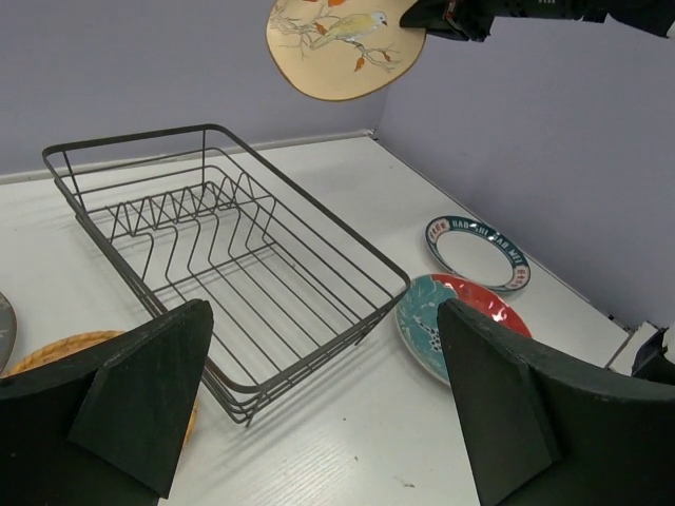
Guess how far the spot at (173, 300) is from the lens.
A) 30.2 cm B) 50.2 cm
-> B)
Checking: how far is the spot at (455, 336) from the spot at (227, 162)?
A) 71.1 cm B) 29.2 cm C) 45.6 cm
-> A)
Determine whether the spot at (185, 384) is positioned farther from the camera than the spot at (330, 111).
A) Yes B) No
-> B)
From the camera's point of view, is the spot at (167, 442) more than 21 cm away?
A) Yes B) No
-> B)
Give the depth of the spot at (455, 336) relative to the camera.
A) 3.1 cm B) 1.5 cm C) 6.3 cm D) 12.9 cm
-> D)
